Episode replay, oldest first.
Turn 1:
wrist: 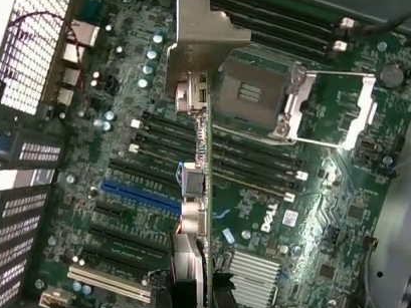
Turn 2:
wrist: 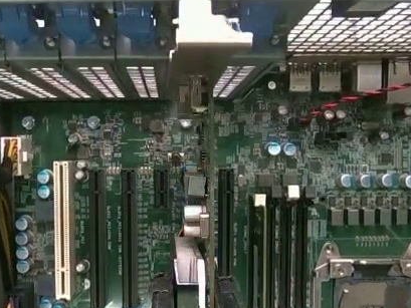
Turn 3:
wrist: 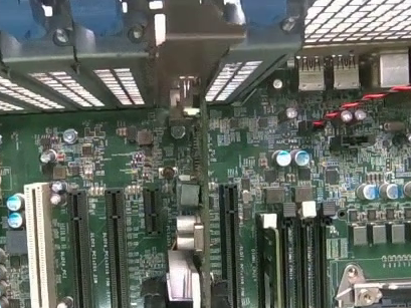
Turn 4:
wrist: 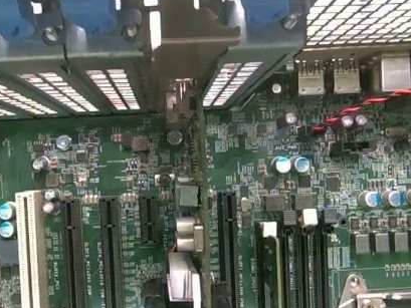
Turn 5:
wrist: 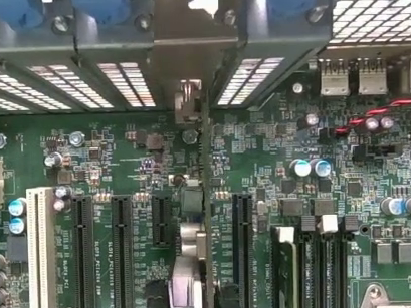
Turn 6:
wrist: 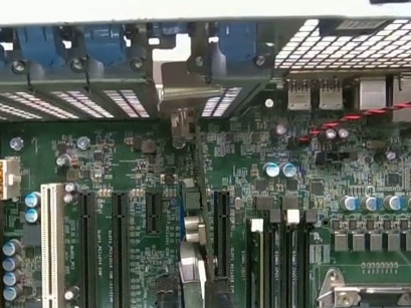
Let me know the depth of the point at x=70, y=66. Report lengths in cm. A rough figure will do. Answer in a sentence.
Relative to the camera, the point at x=70, y=66 sits at a depth of 13 cm.

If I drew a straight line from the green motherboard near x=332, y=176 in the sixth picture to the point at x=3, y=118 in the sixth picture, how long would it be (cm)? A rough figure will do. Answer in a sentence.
In the real scene, the green motherboard near x=332, y=176 in the sixth picture and the point at x=3, y=118 in the sixth picture are separated by 20 cm, point to point.

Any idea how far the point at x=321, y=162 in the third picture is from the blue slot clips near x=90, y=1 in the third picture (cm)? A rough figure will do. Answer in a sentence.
The actual distance between the point at x=321, y=162 in the third picture and the blue slot clips near x=90, y=1 in the third picture is close to 16 cm.

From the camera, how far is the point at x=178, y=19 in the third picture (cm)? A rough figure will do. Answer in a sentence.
The estimated depth of the point at x=178, y=19 in the third picture from the camera is 11 cm.

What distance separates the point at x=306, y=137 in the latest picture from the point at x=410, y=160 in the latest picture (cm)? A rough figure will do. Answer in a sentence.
The vector from the point at x=306, y=137 in the latest picture to the point at x=410, y=160 in the latest picture has a length of 7 cm.

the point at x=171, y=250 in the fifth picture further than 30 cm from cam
no

